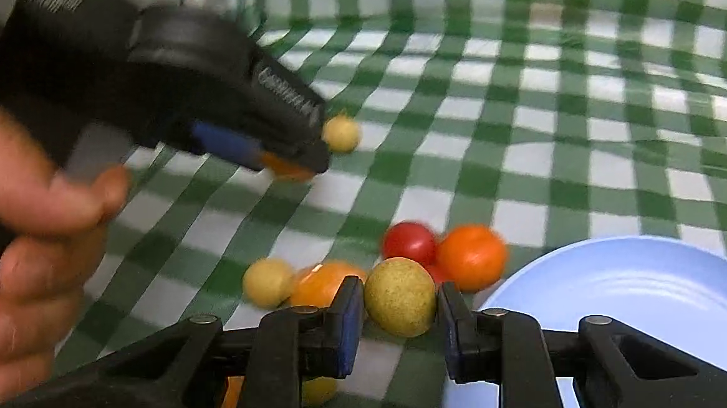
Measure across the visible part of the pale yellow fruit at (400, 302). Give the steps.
Physical size ≈ 2.5 cm
Opposite edges: (400, 257), (400, 336)
Size in the image = 336 - 257 = 79 px
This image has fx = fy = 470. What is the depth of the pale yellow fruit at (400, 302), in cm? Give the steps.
Distance from the camera = focal length × physical size / size in the image = 470 × 2.5 / 79 = 14.9 cm
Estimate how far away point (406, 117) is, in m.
0.373
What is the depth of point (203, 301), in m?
0.244
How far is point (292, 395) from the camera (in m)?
0.066
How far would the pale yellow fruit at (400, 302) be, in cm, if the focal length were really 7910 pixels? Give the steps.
Distance from the camera = focal length × physical size / size in the image = 7910 × 2.5 / 79 = 250.3 cm
